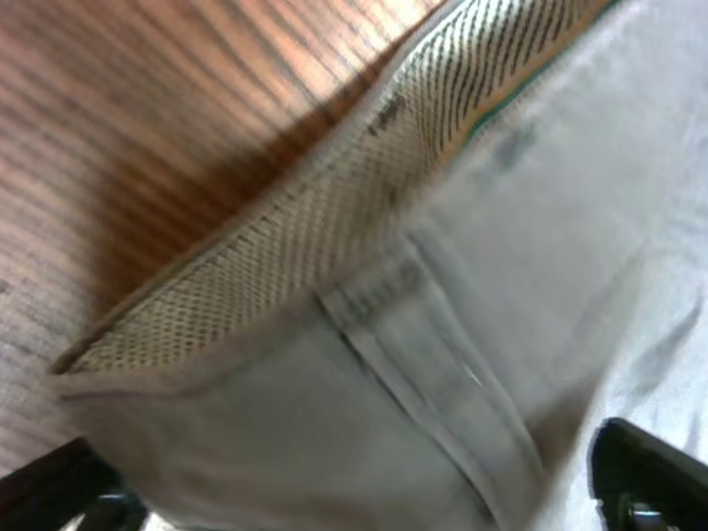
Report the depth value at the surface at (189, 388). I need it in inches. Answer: 3.8
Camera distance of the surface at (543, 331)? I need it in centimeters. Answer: 11.5
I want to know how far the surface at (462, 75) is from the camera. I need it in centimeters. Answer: 9.3
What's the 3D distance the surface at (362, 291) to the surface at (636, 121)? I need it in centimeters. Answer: 7.3
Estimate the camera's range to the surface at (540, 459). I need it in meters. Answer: 0.125
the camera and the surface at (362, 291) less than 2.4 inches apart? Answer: No
